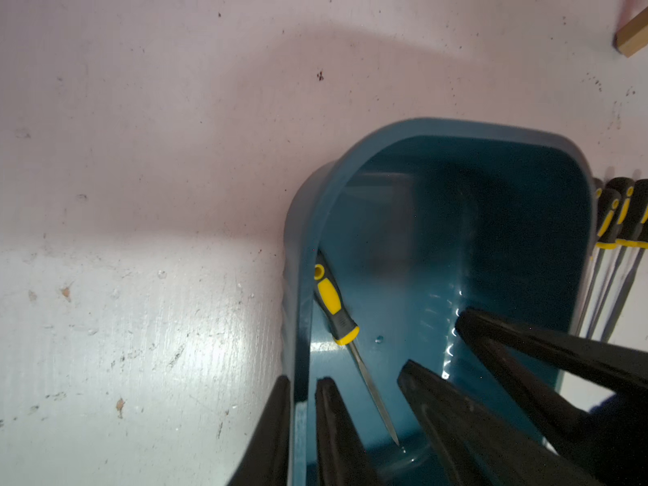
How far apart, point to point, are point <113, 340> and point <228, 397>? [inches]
Approx. 2.8 in

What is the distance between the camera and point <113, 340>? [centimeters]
Approx. 12.6 cm

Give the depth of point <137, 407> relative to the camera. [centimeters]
Approx. 13.7 cm

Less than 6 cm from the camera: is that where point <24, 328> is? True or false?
False

